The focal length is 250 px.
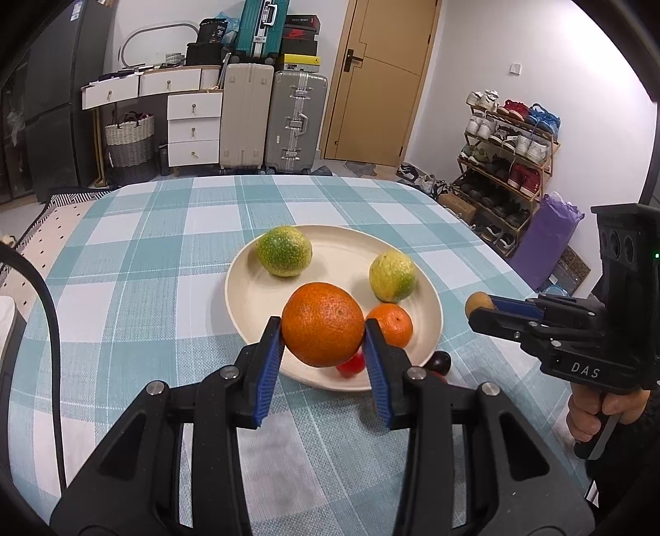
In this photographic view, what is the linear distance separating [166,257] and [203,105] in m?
1.716

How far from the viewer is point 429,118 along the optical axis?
96.10 inches

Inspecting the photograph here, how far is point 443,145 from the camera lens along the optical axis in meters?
2.331

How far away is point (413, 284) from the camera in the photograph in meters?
0.278

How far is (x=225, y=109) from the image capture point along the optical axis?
1500 mm

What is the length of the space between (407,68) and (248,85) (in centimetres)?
183.4

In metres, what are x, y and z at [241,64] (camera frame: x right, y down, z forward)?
(-0.568, -1.357, 1.317)

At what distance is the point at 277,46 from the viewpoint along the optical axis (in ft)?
4.470

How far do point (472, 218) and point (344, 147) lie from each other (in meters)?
1.521

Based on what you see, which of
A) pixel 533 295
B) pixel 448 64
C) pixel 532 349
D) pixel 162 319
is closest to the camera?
pixel 532 349

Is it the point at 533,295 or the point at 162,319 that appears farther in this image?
the point at 533,295

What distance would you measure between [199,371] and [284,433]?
0.307 ft

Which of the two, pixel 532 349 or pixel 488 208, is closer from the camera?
pixel 532 349

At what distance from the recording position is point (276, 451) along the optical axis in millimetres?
153

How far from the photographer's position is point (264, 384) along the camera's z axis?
78 millimetres

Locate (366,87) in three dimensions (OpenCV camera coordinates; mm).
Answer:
(441, -1768, 2159)

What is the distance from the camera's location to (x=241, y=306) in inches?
9.66

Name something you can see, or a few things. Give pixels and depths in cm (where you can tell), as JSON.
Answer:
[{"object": "black cable", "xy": [55, 357]}, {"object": "cream plate", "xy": [330, 256], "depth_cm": 35.4}, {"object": "shoe rack", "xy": [507, 165], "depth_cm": 154.4}, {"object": "teal checked cloth", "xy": [165, 256], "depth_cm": 29.9}]
